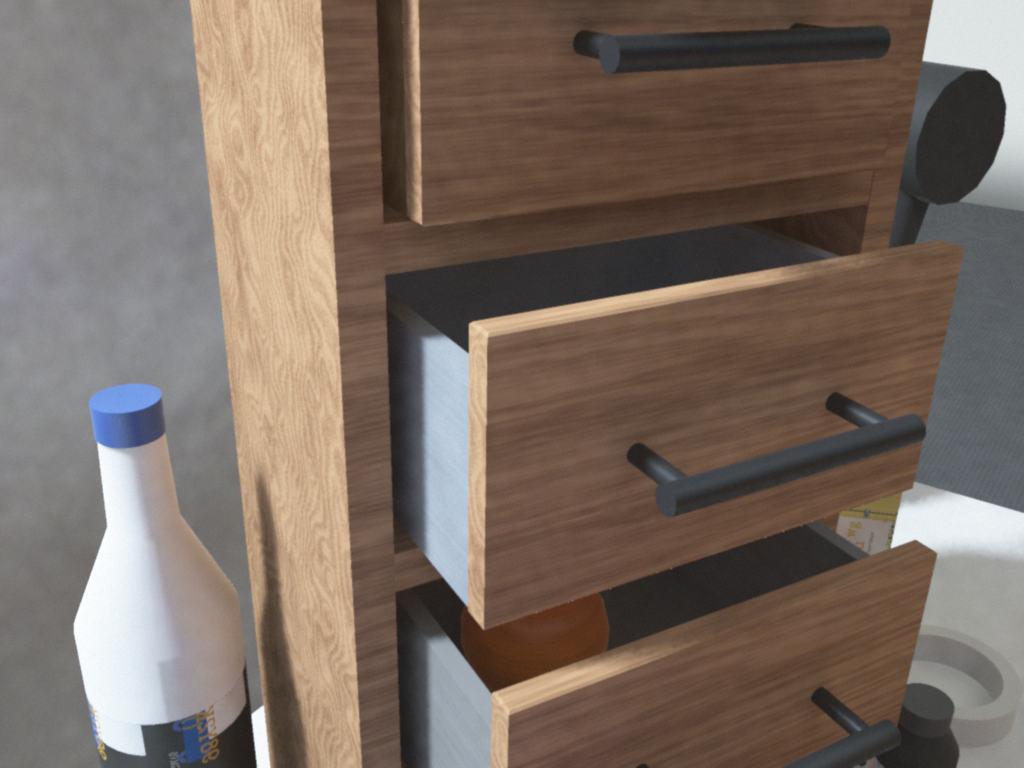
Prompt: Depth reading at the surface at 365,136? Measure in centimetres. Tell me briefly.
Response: The camera is separated from the surface at 365,136 by 31.6 cm.

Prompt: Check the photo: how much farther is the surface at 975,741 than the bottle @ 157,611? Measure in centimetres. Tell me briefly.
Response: Measured from the camera, the surface at 975,741 sits behind the bottle @ 157,611 by 21.4 cm.

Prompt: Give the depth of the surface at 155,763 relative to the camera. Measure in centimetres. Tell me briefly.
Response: The surface at 155,763 has a depth from the camera of 48.3 cm.

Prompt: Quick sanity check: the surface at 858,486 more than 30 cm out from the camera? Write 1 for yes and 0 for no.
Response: 1

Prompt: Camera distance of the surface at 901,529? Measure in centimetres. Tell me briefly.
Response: The estimated depth of the surface at 901,529 from the camera is 91.9 cm.

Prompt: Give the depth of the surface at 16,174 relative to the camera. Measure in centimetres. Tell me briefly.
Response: The surface at 16,174 has a depth from the camera of 72.0 cm.

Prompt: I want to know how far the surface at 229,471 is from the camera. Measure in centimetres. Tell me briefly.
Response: Measured from the camera, the surface at 229,471 is 97.1 cm away.

